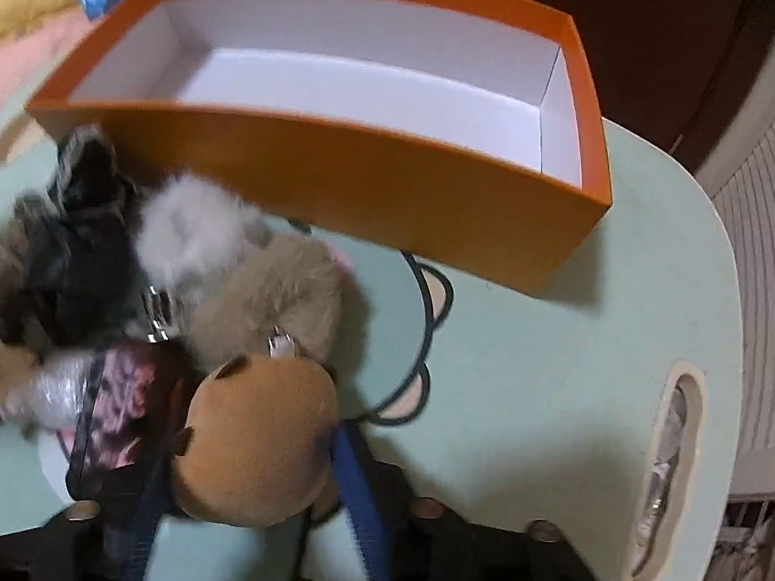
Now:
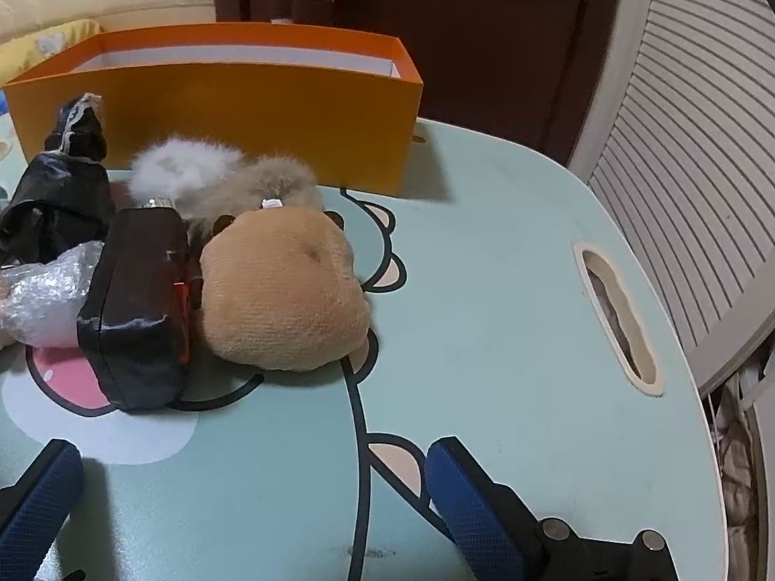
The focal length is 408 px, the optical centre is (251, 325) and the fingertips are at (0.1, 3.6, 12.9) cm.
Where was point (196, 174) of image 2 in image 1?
[200, 252]
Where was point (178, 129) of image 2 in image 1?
[197, 160]
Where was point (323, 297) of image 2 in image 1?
[280, 479]
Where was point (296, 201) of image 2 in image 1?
[298, 322]
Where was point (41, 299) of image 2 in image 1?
[50, 402]
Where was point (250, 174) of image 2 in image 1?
[253, 272]
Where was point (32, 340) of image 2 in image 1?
[51, 426]
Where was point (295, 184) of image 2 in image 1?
[303, 293]
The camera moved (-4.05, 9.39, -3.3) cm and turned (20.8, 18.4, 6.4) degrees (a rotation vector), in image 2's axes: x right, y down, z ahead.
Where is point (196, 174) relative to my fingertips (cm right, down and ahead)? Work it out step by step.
Match in image 1: (200, 252)
Lens distortion: small
Without the rotation = (200, 252) rotated by (-20.8, -18.4, -6.4) degrees = (54, 418)
Disparity in y = 418 − 174 = 244 px
Pixels from centre = 418 − 325 = 93 px
Depth = (focal length × move down − pixels from centre × move ahead) ÷ disparity = (408 × 9.39 − 93 × (-3.3)) ÷ 244 = (3831.12 − (-306.9)) ÷ 244 = 4138.02 ÷ 244 = 17.0 cm
Right of the camera ≈ -2.4 cm
Down from the camera ≈ -6.7 cm
Offset = (right, down, depth) − fingertips = (-2.4, -6.7, 17.0) − (0.1, 3.6, 12.9) = (-2.5, -10.3, 4.1) cm
Would the fingertips close on that exact spot? no
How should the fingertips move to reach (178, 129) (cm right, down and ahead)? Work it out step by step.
Match in image 1: (197, 160)
Lens distortion: significant, but it mostly cancels in the depth
Without the rotation = (197, 160) rotated by (-20.8, -18.4, -6.4) degrees = (50, 324)
Disparity in y = 324 − 129 = 195 px
Pixels from centre = 324 − 325 = -1 px
Depth = (focal length × move down − pixels from centre × move ahead) ÷ disparity = (408 × 9.39 − (-1) × (-3.3)) ÷ 195 = (3831.12 − 3.3) ÷ 195 = 3827.82 ÷ 195 = 19.6 cm
Right of the camera ≈ -3.9 cm
Down from the camera ≈ -10.4 cm
Offset = (right, down, depth) − fingertips = (-3.9, -10.4, 19.6) − (0.1, 3.6, 12.9) = (-4.0, -14.0, 6.7) cm
Would the fingertips close on that exact spot? no
